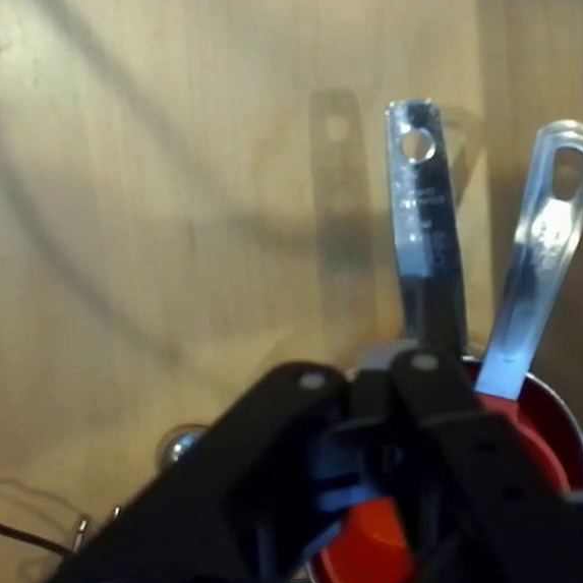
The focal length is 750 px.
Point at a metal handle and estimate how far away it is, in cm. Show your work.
Pixel: (549, 225)
Edge pixels: (502, 397), (577, 122)
Apparent span = sqrt((577 - 502)^2 + (397 - 122)^2) = 285 px
True span: about 7.6 cm
Distance = focal length * true span / apparent span = 750 * 7.6 / 285 = 20.0 cm
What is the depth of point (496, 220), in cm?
24.4
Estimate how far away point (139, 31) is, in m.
0.219
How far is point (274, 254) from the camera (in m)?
0.235
